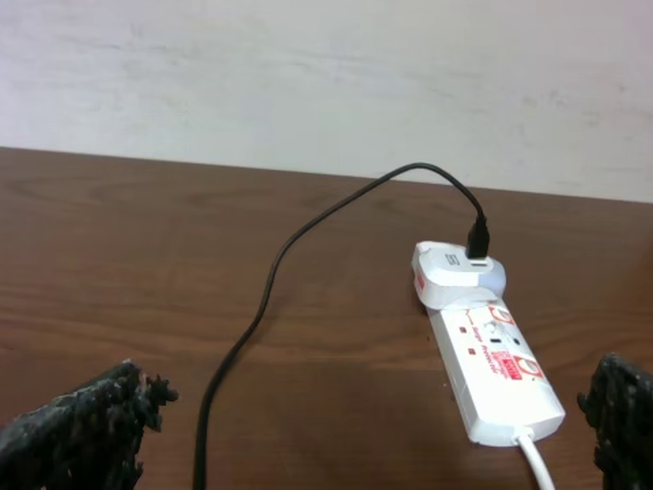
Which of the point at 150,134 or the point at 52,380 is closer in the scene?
the point at 52,380

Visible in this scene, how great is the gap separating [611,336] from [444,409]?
195 mm

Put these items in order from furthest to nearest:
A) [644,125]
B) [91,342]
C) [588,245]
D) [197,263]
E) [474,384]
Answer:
[644,125]
[588,245]
[197,263]
[91,342]
[474,384]

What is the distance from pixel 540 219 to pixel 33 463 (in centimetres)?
60.0

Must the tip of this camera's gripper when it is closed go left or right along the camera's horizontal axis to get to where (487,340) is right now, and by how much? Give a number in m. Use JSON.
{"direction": "right", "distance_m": 0.113}

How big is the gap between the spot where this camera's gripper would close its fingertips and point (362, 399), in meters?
0.22

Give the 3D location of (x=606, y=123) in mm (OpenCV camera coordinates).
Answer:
(390, -170, 584)

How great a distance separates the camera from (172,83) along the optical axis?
557 mm

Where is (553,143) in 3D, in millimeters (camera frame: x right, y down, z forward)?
(320, -143, 599)

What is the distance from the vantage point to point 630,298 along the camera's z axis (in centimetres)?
42.9

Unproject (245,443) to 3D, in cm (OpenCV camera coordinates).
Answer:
(-4.7, 11.7, 26.5)

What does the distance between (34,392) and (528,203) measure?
0.59m

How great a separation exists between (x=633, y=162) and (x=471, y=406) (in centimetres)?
54.1

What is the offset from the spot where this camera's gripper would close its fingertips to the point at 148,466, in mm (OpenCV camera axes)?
(-104, 88, 155)

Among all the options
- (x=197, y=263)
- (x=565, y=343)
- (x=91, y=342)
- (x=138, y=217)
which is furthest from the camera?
(x=138, y=217)

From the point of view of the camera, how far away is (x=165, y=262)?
41.5 centimetres

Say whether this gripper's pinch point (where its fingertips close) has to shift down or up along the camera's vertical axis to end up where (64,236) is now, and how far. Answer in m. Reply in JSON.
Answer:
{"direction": "up", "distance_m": 0.043}

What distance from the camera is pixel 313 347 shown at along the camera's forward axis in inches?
13.22

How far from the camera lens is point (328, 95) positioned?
566 millimetres

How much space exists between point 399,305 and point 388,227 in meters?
0.14

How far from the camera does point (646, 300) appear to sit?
1.407 ft

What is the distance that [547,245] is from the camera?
509mm

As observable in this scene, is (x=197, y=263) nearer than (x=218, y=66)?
Yes

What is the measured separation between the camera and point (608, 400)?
0.278 ft

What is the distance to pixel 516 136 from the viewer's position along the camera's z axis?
0.59m

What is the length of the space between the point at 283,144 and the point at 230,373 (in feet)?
1.20
